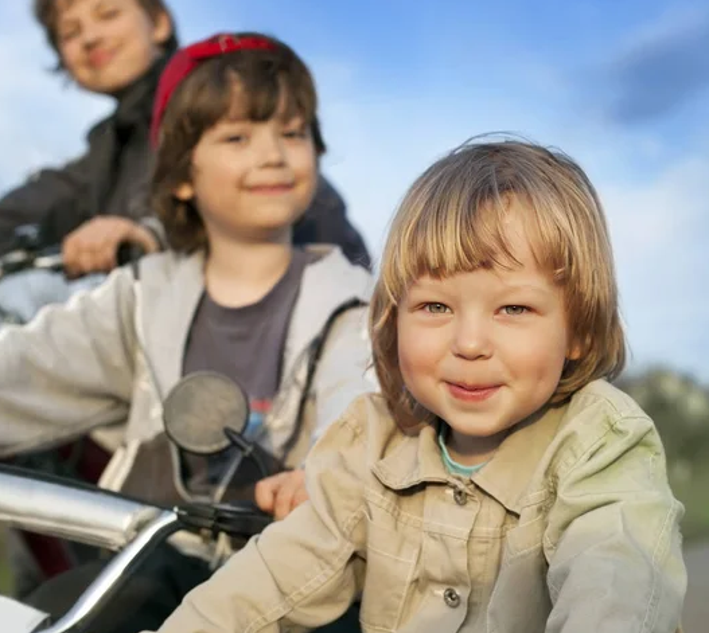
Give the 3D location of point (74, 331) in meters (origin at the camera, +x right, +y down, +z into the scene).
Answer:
(-0.66, 0.03, 3.14)

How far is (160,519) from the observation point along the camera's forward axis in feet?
7.46

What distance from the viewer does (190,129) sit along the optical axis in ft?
10.8

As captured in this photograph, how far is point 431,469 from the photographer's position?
83.0 inches

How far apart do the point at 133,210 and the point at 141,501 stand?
1742mm

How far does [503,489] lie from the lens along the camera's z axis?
79.9 inches

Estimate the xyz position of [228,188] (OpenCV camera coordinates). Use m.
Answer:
(-0.31, -0.31, 3.22)

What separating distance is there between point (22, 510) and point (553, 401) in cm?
92

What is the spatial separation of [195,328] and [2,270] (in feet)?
2.30

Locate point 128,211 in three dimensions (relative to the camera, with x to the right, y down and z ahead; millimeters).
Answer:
(-680, -316, 4016)

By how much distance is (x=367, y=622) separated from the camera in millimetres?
2107

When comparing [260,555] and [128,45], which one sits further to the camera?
[128,45]

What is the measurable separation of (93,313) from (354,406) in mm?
1049

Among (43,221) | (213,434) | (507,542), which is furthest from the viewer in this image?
(43,221)

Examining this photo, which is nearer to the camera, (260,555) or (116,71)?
(260,555)

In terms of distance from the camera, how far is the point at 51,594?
258cm

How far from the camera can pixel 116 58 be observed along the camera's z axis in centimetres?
442

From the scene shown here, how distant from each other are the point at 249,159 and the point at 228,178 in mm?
70

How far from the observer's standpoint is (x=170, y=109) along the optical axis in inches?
132

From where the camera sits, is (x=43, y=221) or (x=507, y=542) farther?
(x=43, y=221)

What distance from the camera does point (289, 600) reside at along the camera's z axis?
83.5 inches

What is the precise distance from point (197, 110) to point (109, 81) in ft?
4.14

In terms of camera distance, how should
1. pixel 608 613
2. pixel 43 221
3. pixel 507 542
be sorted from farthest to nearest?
pixel 43 221 → pixel 507 542 → pixel 608 613
